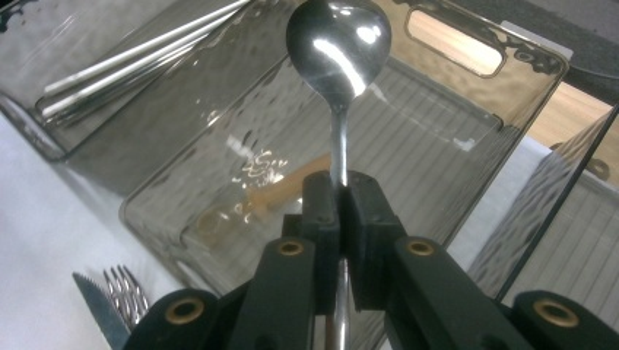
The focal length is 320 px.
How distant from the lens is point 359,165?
265 millimetres

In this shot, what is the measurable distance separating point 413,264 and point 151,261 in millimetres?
232

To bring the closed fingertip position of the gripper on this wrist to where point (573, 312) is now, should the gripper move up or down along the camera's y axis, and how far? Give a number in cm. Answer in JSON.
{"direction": "down", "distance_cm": 1.7}

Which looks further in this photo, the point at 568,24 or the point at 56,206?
the point at 568,24

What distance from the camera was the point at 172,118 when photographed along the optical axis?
246mm

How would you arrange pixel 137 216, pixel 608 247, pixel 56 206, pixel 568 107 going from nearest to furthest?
1. pixel 137 216
2. pixel 608 247
3. pixel 56 206
4. pixel 568 107

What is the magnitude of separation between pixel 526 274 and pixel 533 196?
6.0 centimetres

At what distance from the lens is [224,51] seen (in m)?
0.245

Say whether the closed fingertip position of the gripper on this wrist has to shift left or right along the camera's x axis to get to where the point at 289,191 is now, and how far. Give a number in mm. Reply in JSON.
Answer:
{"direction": "left", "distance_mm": 24}

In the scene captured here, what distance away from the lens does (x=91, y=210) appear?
0.847 feet

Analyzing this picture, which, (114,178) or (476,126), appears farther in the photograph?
(476,126)

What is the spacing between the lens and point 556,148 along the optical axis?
9.76 inches

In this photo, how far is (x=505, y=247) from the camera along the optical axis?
0.630 ft

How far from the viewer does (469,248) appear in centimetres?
23.7

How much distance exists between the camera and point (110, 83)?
12.01 inches

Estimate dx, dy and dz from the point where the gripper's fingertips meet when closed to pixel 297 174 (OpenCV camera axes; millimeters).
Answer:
(-18, -7, 135)

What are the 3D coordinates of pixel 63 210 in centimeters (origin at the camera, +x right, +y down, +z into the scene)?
(-20.2, 2.9, 25.9)

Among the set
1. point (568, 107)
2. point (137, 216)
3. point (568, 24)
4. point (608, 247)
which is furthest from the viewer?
point (568, 24)

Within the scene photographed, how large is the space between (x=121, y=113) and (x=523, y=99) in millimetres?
294

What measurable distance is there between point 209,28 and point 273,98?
154 millimetres

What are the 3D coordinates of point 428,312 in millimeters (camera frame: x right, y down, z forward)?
(20, 23, 53)

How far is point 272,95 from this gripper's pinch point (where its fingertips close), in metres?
0.144

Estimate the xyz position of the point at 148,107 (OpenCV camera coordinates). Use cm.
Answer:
(-11.1, -4.7, 21.8)

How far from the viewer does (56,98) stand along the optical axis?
11.71 inches

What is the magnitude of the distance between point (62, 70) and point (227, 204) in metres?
0.220

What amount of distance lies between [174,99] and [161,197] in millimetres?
78

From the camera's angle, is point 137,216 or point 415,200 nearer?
point 137,216
